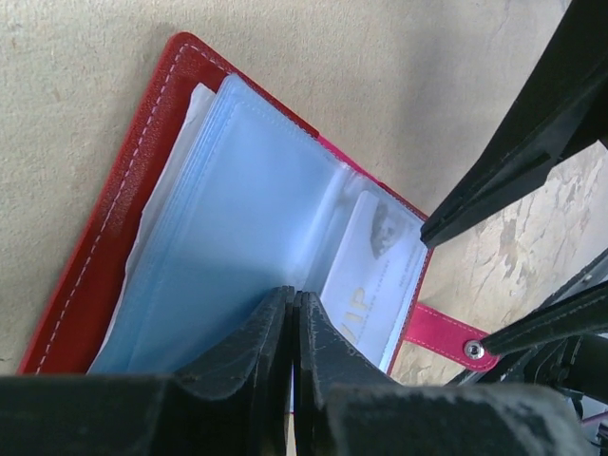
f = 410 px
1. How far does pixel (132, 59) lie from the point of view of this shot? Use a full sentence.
The estimated depth of pixel (132, 59) from the camera is 0.107 meters.
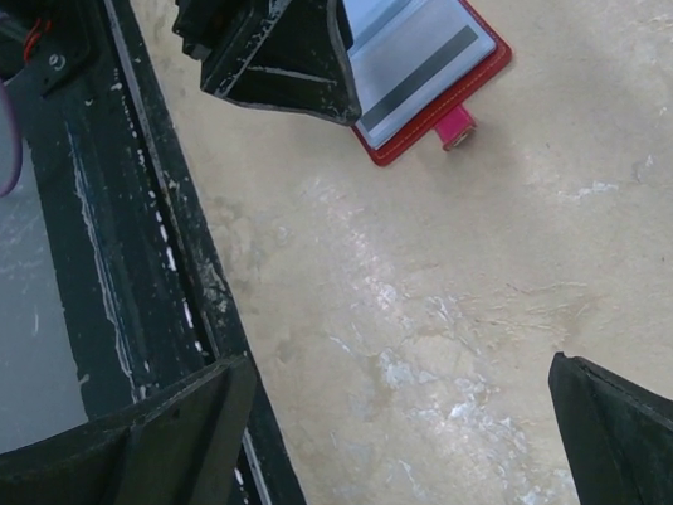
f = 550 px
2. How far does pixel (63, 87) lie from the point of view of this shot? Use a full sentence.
The estimated depth of pixel (63, 87) from the camera is 0.510 meters.
